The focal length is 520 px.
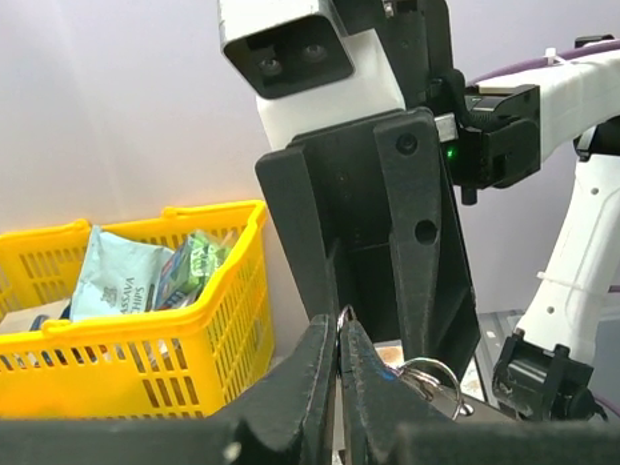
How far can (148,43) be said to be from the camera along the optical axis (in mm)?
717

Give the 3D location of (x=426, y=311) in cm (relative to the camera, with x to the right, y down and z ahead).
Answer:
(4.1, 2.8, 18.1)

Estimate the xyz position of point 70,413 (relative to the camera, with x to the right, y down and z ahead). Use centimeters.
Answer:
(-26.3, 19.9, 57.5)

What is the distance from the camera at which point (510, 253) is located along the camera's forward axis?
2.538 ft

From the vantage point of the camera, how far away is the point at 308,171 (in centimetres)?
20.4

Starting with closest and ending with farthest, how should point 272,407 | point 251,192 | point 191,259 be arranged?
point 272,407 → point 191,259 → point 251,192

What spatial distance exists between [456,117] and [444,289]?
128 millimetres

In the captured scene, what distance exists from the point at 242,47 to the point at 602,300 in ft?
1.424

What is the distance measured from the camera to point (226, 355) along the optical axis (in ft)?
1.922

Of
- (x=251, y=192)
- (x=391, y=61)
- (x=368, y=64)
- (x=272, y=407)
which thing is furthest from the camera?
(x=251, y=192)

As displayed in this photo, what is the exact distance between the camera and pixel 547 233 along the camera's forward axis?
2.479 feet

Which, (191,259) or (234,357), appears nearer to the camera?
(234,357)

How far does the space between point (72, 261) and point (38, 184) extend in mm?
125

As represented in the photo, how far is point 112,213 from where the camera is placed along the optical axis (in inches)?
32.03

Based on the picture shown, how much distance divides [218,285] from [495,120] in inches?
13.04

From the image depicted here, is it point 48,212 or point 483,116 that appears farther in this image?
point 48,212

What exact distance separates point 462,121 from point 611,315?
1.991ft

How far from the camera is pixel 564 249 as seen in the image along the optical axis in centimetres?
48.5

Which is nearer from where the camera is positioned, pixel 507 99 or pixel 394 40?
pixel 394 40

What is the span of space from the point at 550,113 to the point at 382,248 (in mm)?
200

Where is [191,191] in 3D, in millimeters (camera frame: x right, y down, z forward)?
(-173, -60, 787)

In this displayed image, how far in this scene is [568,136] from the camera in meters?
0.374

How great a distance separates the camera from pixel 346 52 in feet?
0.639
